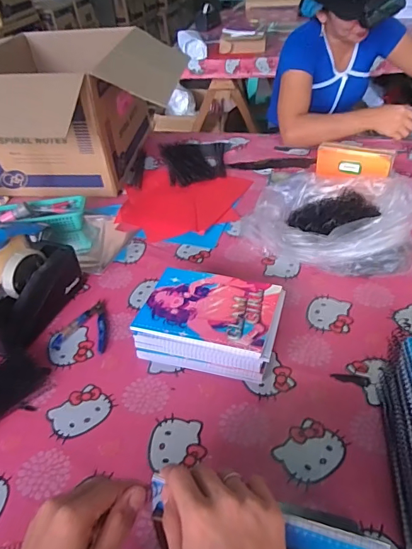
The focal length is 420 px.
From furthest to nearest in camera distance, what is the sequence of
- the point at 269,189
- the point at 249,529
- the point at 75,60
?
the point at 75,60, the point at 269,189, the point at 249,529

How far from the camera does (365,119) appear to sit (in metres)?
1.182

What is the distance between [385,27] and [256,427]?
1.245 metres

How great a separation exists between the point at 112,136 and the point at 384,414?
2.772 feet

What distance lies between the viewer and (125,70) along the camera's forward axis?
1.201 metres

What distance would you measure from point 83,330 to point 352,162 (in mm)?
685

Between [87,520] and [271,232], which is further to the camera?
[271,232]

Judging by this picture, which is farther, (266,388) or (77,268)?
(77,268)

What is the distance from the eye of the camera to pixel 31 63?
1327 millimetres

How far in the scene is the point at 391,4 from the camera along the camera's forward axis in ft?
3.332

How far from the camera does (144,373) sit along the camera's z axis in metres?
0.656

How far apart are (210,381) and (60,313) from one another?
0.308 m

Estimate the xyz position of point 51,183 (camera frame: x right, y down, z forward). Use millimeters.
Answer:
(-405, -239, 1111)

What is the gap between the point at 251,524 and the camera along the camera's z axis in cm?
31.8

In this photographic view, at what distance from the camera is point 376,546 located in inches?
12.87

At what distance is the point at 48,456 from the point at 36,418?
68 millimetres

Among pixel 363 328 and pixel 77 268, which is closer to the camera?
pixel 363 328

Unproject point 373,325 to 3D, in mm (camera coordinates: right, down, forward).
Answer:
(275, 83, 695)

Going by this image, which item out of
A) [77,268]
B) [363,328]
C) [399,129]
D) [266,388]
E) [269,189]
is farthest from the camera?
[399,129]

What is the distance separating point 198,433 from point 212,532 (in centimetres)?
26.3

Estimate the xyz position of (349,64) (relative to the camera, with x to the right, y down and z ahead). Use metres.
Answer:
(0.434, -0.634, 1.278)

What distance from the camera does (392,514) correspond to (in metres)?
0.480

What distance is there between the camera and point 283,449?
0.548m
